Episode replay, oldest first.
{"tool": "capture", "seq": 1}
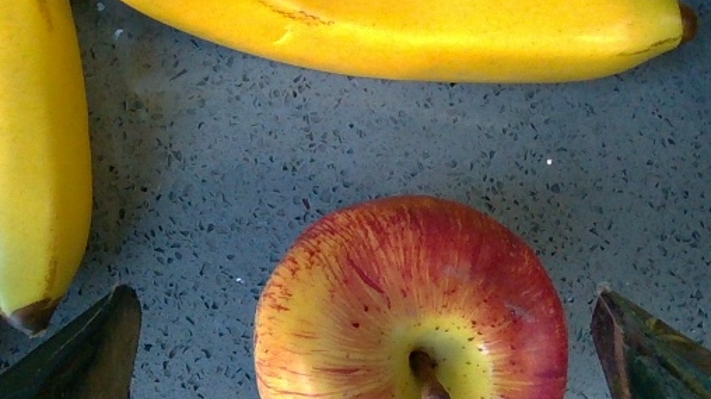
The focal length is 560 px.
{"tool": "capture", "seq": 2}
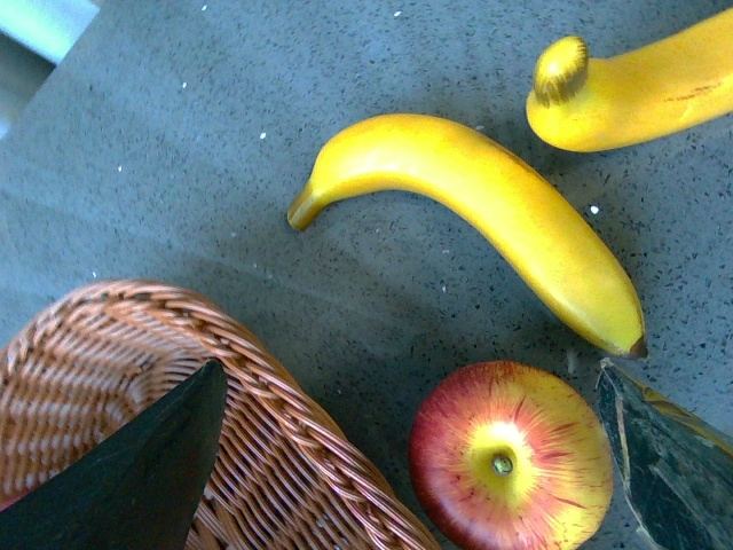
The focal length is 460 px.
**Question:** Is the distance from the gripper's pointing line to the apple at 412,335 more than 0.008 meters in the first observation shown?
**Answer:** Yes.

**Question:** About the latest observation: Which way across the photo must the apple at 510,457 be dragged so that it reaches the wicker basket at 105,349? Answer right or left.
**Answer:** Left.

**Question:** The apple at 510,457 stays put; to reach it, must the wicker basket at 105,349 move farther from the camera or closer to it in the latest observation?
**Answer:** Closer.

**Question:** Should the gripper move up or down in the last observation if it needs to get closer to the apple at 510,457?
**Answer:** Down.

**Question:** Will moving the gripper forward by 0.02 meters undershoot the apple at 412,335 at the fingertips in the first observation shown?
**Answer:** No.

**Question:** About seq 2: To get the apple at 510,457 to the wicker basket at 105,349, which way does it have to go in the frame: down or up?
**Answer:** Up.

